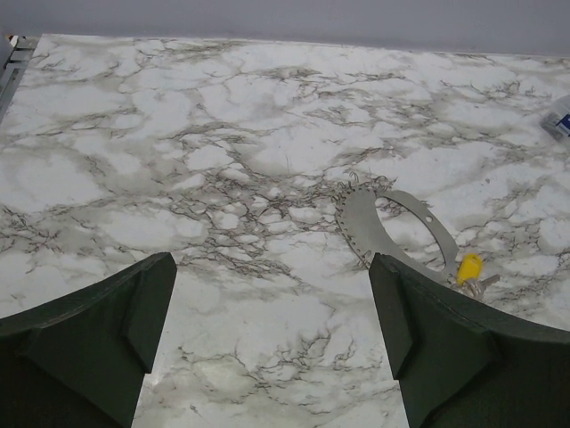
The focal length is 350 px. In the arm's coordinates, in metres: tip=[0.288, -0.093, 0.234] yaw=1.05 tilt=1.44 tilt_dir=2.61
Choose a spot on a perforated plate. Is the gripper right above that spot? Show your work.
Perforated plate: at (359, 222)
Going straight down, the gripper lands at: (254, 361)
Gap right in the picture ≈ 0.117 m
Gap up in the picture ≈ 0.159 m
Picture right, in the arm's axes = (cos(yaw), sin(yaw)) = (cos(1.05), sin(1.05)) = (0.498, 0.867)
Picture up, in the arm's axes = (-sin(yaw), cos(yaw)) = (-0.867, 0.498)
Move = gap right · picture right + gap up · picture up = 0.117 · (0.498, 0.867) + 0.159 · (-0.867, 0.498) = (-0.080, 0.181) m
Target = tip + move = (0.288, -0.093) + (-0.080, 0.181) = (0.208, 0.088) m
Distance to move = √((-0.080)² + 0.181²) = 0.198 m
Lined up (within 0.02 m)? 0.198 ≥ 0.02, so no
